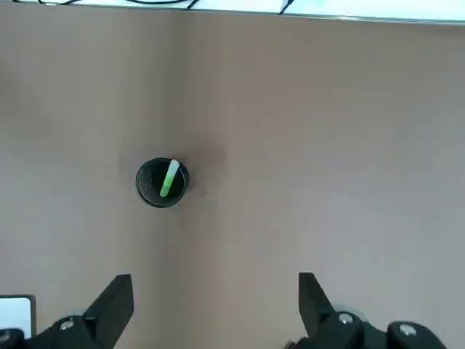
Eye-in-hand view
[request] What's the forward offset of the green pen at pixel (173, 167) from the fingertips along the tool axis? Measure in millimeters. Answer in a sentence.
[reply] The green pen at pixel (173, 167) lies ahead of the gripper tips, along the gripper axis, by 346 mm.
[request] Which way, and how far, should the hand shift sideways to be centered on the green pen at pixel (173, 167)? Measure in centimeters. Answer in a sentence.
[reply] Compared with the fingertips, the green pen at pixel (173, 167) sits off to the side by 9.9 cm to the left.
